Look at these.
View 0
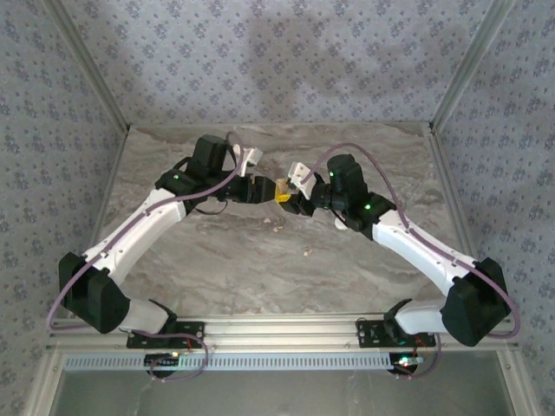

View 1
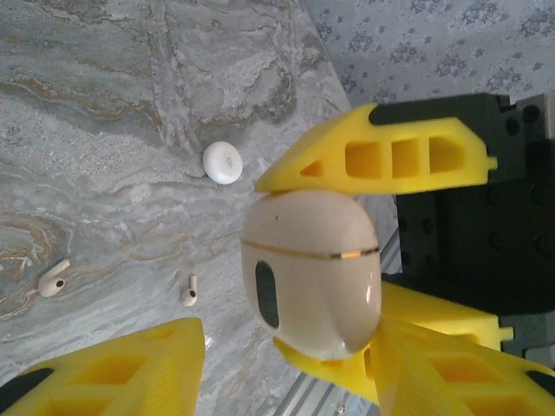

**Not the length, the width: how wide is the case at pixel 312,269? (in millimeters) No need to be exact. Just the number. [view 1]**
37

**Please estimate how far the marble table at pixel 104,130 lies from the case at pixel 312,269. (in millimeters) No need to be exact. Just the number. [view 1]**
310

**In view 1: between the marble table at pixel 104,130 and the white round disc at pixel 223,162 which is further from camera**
white round disc

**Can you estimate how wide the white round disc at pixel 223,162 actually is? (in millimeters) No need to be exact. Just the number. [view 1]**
46

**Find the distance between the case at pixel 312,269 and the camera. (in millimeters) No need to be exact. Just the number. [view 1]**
78

